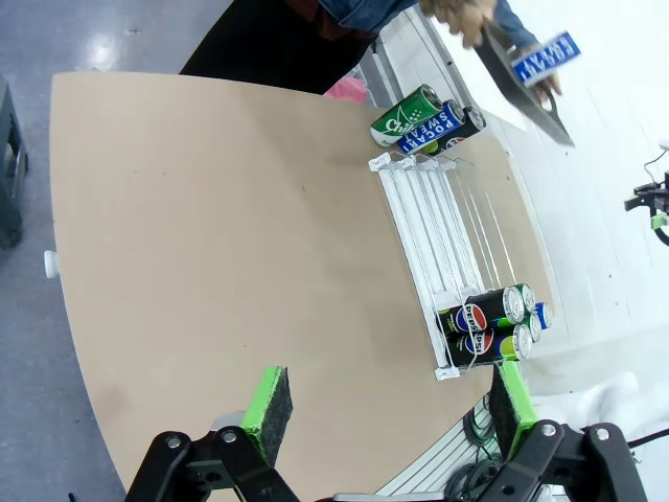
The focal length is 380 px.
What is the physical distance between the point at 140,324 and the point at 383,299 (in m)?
0.34

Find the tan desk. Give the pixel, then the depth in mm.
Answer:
[210,209], 409 mm

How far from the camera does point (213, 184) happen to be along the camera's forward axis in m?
0.42

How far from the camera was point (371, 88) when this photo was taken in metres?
2.18

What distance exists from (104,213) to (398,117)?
462mm

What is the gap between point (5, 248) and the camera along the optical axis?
2.819 feet

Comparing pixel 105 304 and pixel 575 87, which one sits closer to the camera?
pixel 105 304

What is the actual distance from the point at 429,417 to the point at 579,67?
1924 millimetres

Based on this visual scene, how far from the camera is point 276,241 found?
0.46 meters

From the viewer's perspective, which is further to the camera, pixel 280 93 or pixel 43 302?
pixel 43 302

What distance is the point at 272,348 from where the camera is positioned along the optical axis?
413 millimetres

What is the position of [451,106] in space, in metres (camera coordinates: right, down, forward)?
(0.203, -0.257, 0.600)

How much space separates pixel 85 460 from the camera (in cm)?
84.4

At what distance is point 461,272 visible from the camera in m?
0.70

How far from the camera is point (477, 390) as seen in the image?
652mm

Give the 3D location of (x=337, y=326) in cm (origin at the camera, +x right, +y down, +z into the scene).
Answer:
(0.4, 9.2, 48.0)

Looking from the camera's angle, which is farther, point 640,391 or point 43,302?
point 43,302

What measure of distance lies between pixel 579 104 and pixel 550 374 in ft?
5.07
